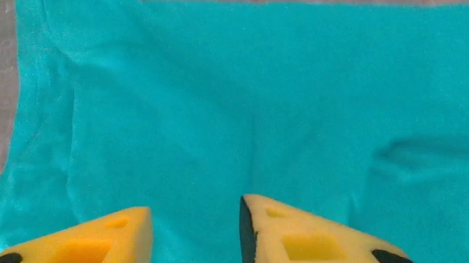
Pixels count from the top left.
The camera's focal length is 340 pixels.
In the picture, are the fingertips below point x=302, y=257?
no
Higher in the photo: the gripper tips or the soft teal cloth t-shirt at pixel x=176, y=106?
the soft teal cloth t-shirt at pixel x=176, y=106
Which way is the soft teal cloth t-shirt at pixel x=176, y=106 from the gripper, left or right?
left
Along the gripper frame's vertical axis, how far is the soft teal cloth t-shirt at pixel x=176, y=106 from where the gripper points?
down by 2.8 cm
